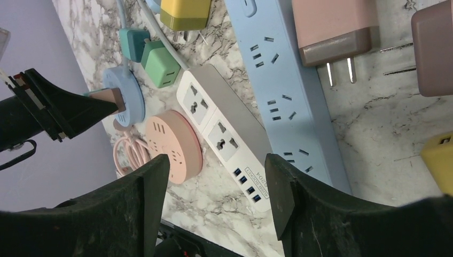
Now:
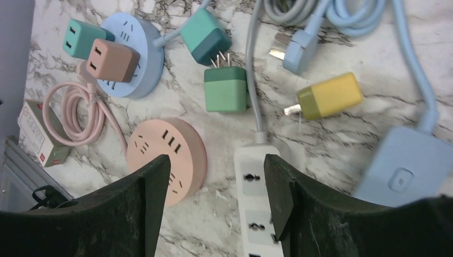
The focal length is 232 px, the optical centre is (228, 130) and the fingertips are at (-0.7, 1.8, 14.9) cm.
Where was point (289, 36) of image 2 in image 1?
out of view
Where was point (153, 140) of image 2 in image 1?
[155, 137]
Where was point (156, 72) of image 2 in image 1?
[137, 92]
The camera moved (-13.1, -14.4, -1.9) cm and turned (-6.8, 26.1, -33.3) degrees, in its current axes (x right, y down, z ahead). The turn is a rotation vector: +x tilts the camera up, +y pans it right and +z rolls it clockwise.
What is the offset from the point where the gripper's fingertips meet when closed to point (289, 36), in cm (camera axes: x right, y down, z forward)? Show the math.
Match in image 1: out of view, so can't triangulate
Depth by eye ≈ 21.3 cm
Right of the camera = (x - centre x) * depth / focal length = (289 - 228) * 21.3 / 232 = 5.6 cm
Down from the camera = (y - centre y) * depth / focal length = (36 - 130) * 21.3 / 232 = -8.6 cm
From the fingertips = (right, down, depth) - fingertips = (5.6, -8.6, 21.3) - (-0.7, 1.8, 14.9) = (6.3, -10.4, 6.4) cm
Is that point where the fingertips would close? no
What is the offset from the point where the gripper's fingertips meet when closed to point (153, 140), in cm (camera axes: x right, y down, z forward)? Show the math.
Match in image 1: (155, 137)
Lens distortion: small
Corrected for the turn = (155, 137) rotated by (6.8, -26.1, 33.3) degrees = (34, 17)
Disparity in y = 17 - 140 = -123 px
Pixels from centre = 17 - 130 = -113 px
Depth = (focal length * move down - pixels from centre * move ahead) / disparity = (232 * (-14.4) - (-113) * (-1.9)) / (-123) = (-3340.8 - 214.7) / (-123) = -3555.5 / (-123) = 28.9 cm
Right of the camera = (x - centre x) * depth / focal length = (153 - 228) * 28.9 / 232 = -9.3 cm
Down from the camera = (y - centre y) * depth / focal length = (140 - 130) * 28.9 / 232 = 1.2 cm
From the fingertips = (right, down, depth) - fingertips = (-9.3, 1.2, 28.9) - (-0.7, 1.8, 14.9) = (-8.6, -0.6, 14.0) cm
Is that point where the fingertips would close? no
